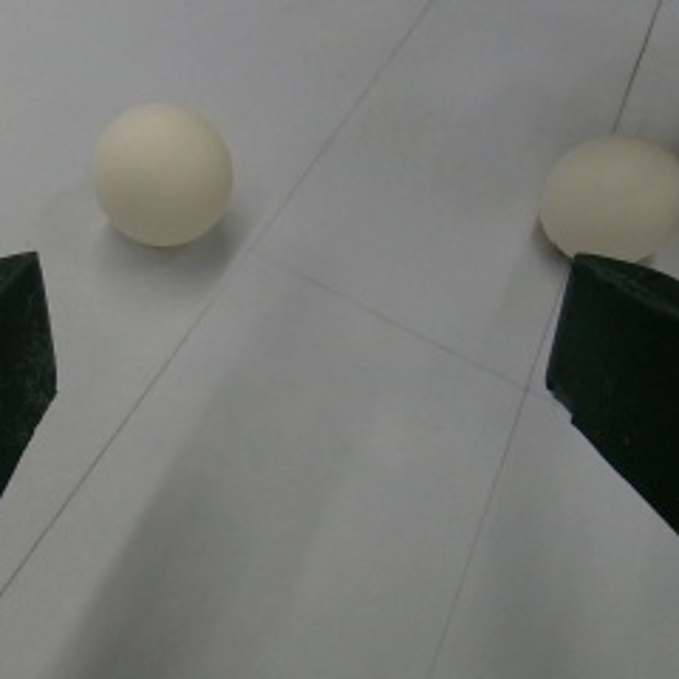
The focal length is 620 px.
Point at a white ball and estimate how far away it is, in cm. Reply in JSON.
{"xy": [165, 173], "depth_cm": 16.1}
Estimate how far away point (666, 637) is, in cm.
14.3
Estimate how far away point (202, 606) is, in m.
0.14
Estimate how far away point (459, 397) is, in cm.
17.2
